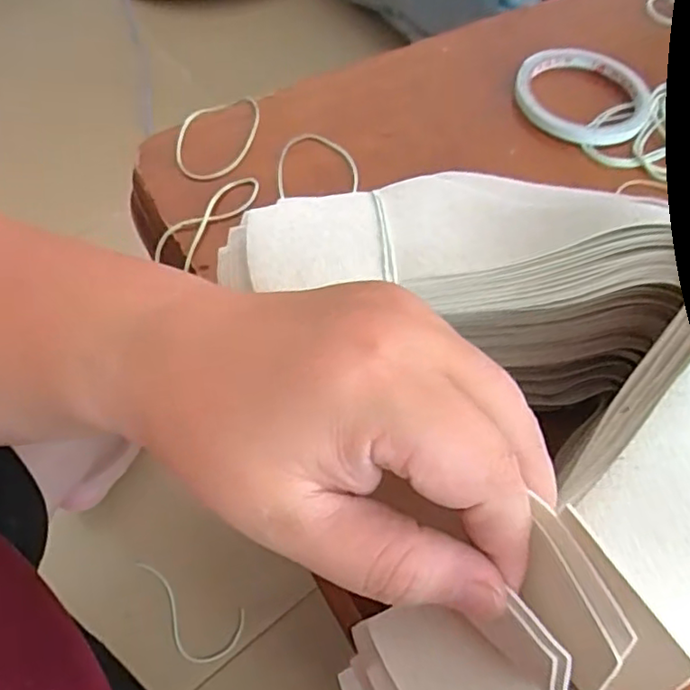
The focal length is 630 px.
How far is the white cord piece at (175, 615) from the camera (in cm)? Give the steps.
Endpoints: (136, 564), (245, 615)
True size: about 12.7 cm
Size in pixels = sqrt((245 - 136)^2 + (615 - 564)^2) = 120 px
Distance = focal length * true size / size in pixels = 630 * 12.7 / 120 = 66.7 cm
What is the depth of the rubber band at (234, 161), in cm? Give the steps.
Endpoints: (176, 139), (254, 139)
True size: about 5.1 cm
Size in pixels = 254 - 176 = 78 px
Distance = focal length * true size / size in pixels = 630 * 5.1 / 78 = 41.2 cm
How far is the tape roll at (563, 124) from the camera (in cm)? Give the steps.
Endpoints: (514, 97), (650, 97)
True size: about 9.6 cm
Size in pixels = 650 - 514 = 136 px
Distance = focal length * true size / size in pixels = 630 * 9.6 / 136 = 44.5 cm
